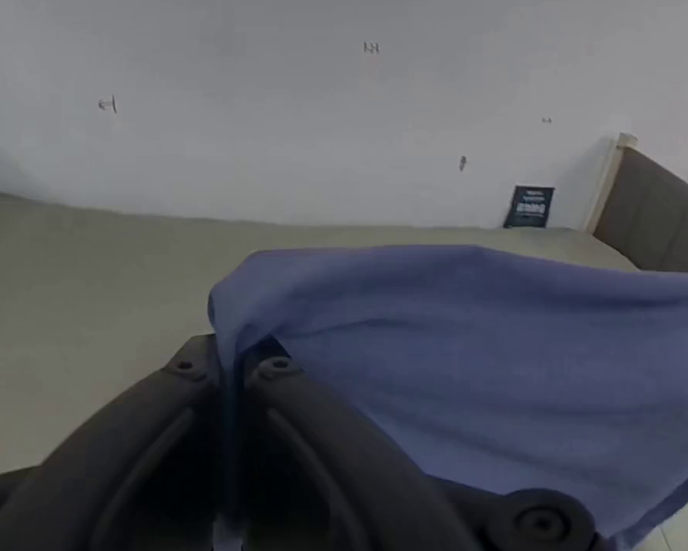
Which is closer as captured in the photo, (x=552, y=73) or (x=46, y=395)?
(x=46, y=395)

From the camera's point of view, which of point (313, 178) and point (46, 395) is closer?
point (46, 395)

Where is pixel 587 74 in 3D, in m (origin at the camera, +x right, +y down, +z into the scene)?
(0.788, -0.547, 1.154)

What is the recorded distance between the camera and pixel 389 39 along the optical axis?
0.957 m

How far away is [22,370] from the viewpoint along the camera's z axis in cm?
56.5

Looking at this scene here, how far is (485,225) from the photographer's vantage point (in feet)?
4.531

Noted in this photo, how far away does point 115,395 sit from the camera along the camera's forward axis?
0.600m

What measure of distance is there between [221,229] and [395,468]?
3.354 feet

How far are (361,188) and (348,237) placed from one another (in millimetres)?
150

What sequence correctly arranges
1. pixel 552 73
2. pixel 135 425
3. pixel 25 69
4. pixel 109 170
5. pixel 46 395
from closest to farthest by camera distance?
1. pixel 135 425
2. pixel 46 395
3. pixel 25 69
4. pixel 109 170
5. pixel 552 73

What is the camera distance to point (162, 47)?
2.743 ft

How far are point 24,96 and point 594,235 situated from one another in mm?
1790

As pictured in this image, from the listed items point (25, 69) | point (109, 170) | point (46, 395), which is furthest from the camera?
point (109, 170)

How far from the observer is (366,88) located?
101.9cm

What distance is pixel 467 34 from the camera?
99.5cm

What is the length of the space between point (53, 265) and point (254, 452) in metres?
0.878

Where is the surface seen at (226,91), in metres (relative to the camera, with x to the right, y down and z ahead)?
(-0.269, -0.428, 0.938)

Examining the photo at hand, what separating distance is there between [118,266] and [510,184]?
1.125 m

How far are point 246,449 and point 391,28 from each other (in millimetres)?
1056

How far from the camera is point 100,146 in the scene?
3.082ft

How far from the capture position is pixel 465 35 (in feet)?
3.266

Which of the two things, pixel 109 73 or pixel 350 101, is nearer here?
pixel 109 73

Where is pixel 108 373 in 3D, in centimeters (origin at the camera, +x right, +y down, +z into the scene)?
(-35.7, 17.2, 62.4)
